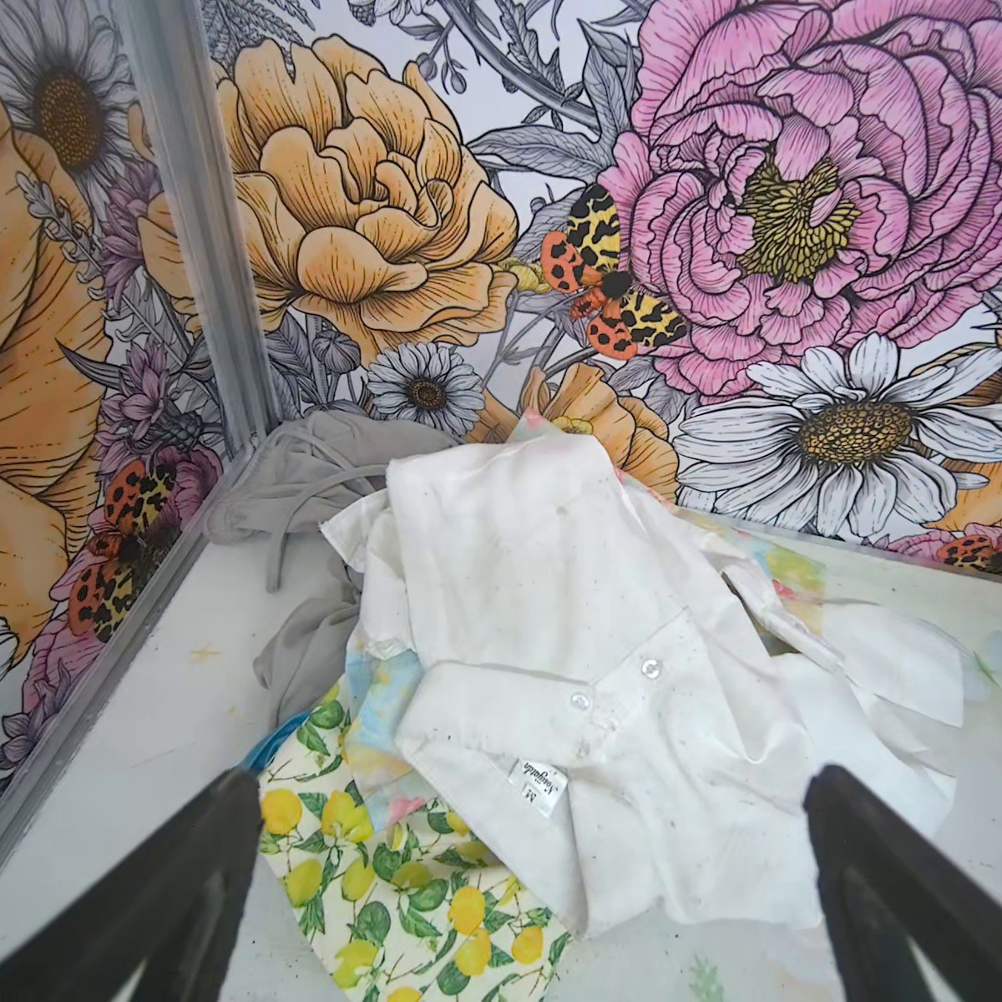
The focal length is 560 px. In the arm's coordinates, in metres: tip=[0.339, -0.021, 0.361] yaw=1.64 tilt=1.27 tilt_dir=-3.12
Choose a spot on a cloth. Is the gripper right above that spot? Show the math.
Cloth: at (569, 617)
Going straight down, the gripper lands: below the picture
Gap right in the picture ≈ 0.061 m
Gap up in the picture ≈ 0.180 m
Picture right, in the arm's axes = (cos(yaw), sin(yaw)) = (cos(1.64), sin(1.64)) = (-0.069, 0.998)
Picture up, in the arm's axes = (-sin(yaw), cos(yaw)) = (-0.998, -0.069)
Move = gap right · picture right + gap up · picture up = 0.061 · (-0.069, 0.998) + 0.180 · (-0.998, -0.069) = (-0.184, 0.048) m
Goal = tip + move = (0.339, -0.021) + (-0.184, 0.048) = (0.155, 0.027) m
Length of the move = √((-0.184)² + 0.048²) = 0.190 m
Lined up (within 0.02 m)? 0.190 ≥ 0.02, so no
